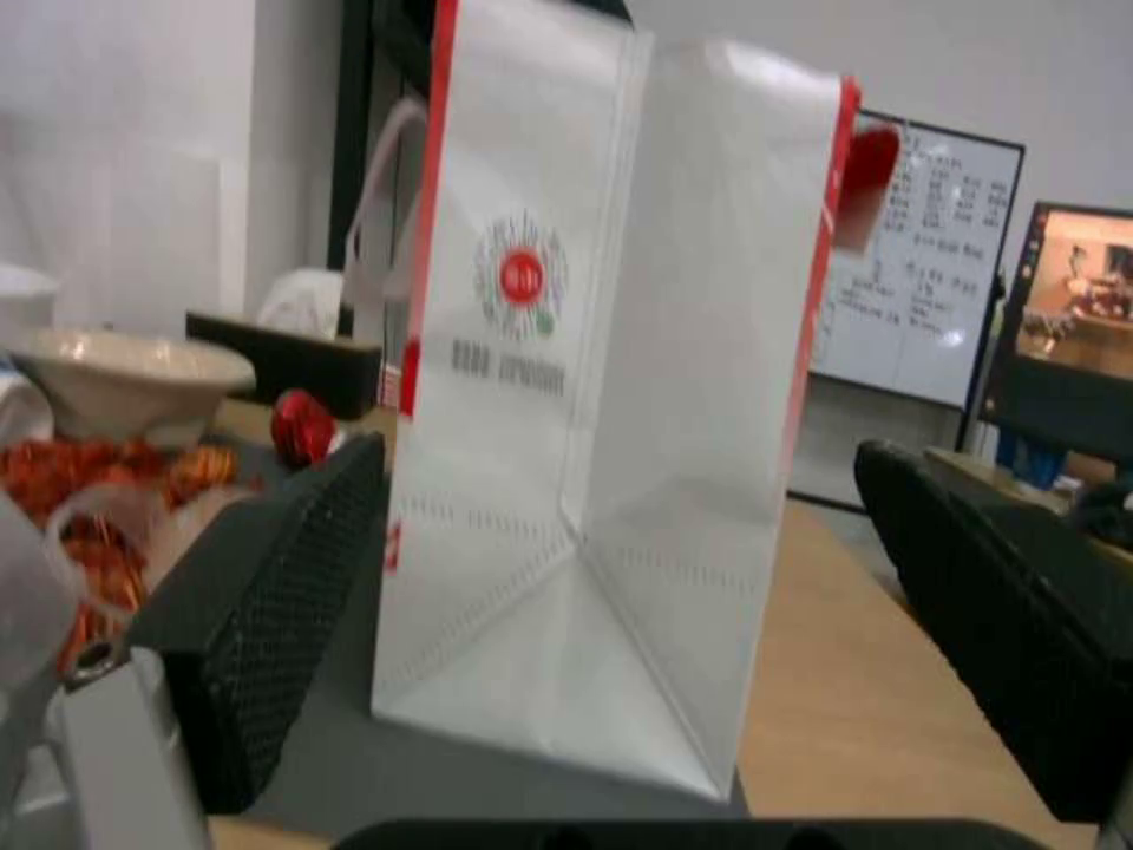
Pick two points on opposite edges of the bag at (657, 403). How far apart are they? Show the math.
Actual span ≈ 18.4 cm
Edge pixels: (408, 358), (796, 429)
Span in the image = sqrt((796 - 408)^2 + (429 - 358)^2) = 394 px
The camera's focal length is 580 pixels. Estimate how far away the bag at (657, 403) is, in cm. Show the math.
Distance from the camera = focal length * actual span / span in the image = 580 * 18.4 / 394 = 27.1 cm
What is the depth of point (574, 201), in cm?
26.6
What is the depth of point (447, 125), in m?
0.259
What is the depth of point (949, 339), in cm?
259.5
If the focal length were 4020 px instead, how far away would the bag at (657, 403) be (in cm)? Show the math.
Distance from the camera = focal length * actual span / span in the image = 4020 * 18.4 / 394 = 187.7 cm
